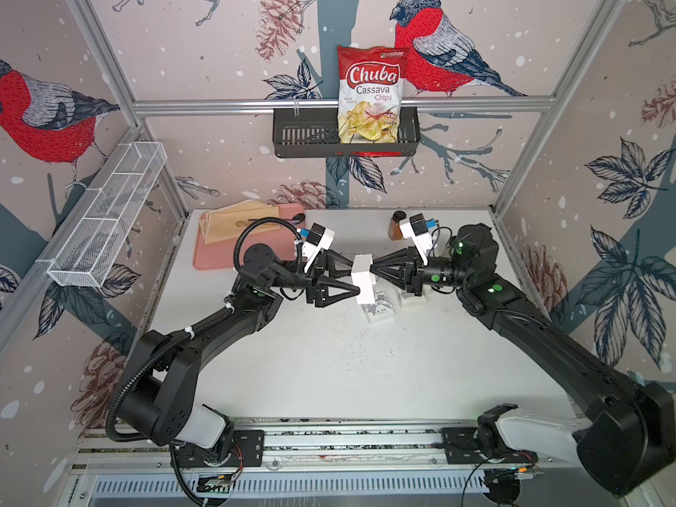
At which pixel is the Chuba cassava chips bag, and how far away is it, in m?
(371, 82), 0.843 m
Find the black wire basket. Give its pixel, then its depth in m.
(296, 135), 1.077 m
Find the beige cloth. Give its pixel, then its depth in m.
(228, 221), 1.195 m
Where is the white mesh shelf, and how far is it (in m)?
(80, 261), 0.704 m
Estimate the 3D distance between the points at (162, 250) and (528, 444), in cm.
112.7
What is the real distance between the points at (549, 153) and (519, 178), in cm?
14.3
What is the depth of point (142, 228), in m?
1.017
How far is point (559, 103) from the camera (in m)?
0.928
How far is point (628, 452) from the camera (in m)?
0.391
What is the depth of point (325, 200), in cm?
125.3
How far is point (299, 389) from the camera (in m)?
0.840
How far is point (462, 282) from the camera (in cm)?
58.7
